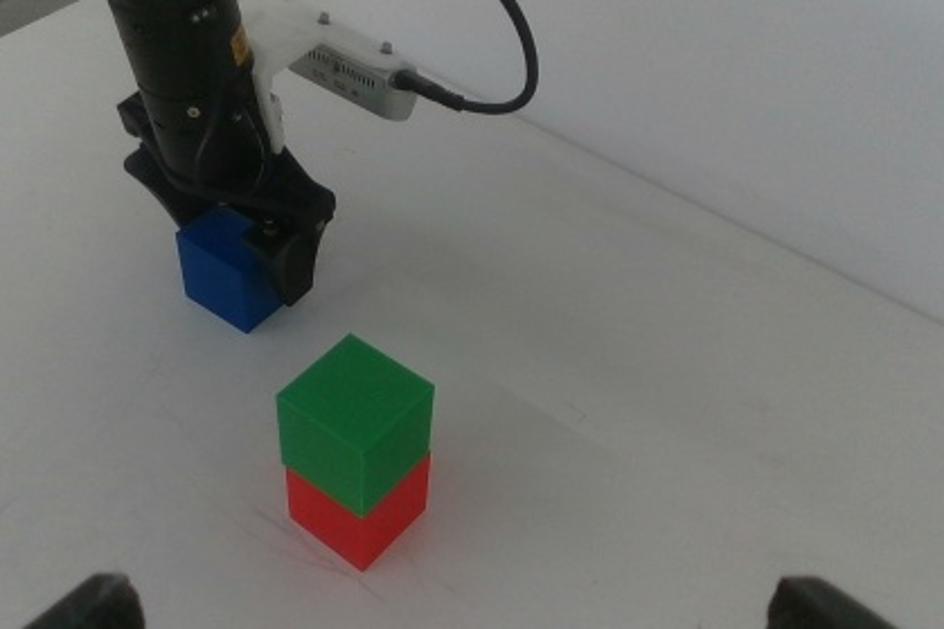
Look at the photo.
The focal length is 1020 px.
### Let's figure out how wide the green cube at <352, 409> is. Roughly is fine.
around 0.07 m

### distance camera the blue cube at <221, 269>
Roughly is fine.
around 0.58 m

